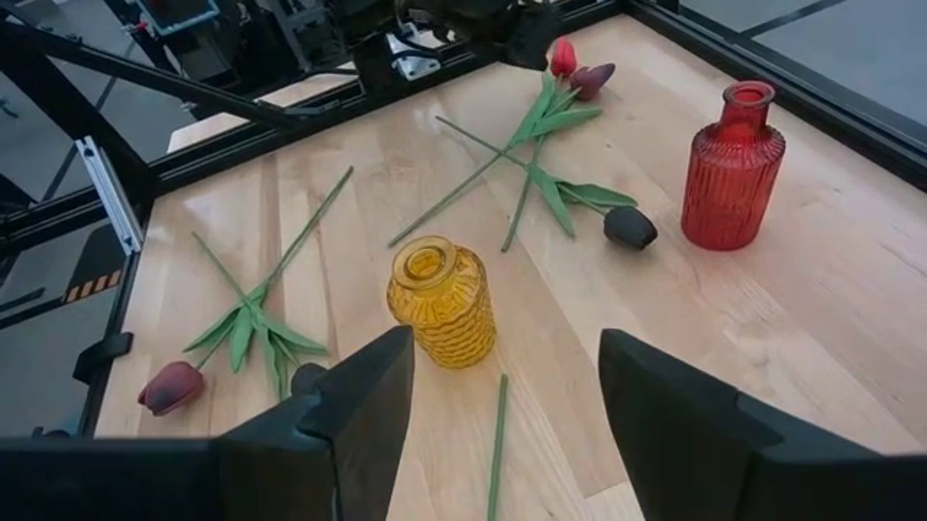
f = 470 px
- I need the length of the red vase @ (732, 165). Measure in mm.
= 131
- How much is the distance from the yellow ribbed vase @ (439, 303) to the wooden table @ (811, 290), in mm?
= 272
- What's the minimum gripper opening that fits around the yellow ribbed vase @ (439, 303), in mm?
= 68
